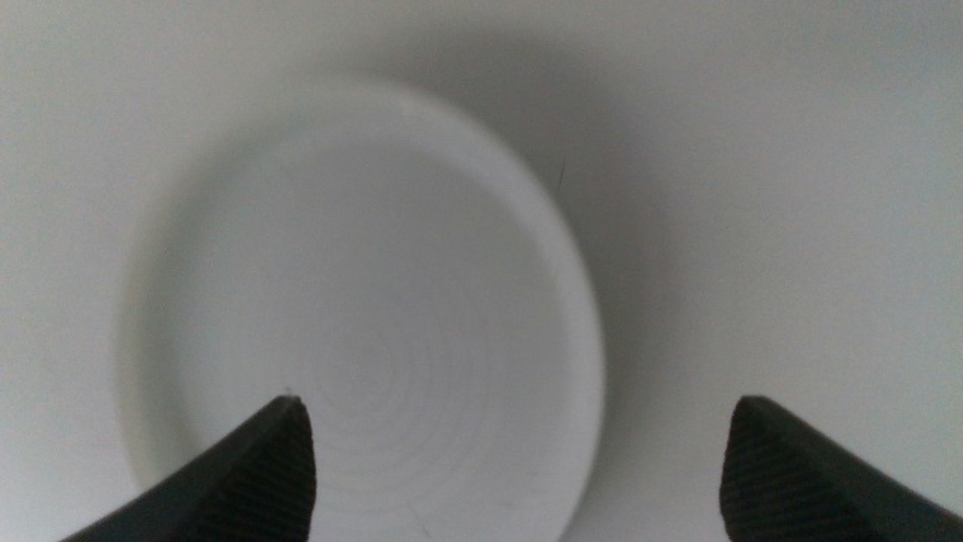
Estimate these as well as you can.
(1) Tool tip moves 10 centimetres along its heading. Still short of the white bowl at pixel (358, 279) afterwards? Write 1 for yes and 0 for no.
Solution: 1
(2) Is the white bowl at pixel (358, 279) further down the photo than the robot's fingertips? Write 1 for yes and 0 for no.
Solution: 0.
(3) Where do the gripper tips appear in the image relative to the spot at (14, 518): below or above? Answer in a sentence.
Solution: The gripper tips appear above the spot at (14, 518) in the image.
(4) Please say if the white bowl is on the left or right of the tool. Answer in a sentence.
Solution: For the white bowl, it's left.
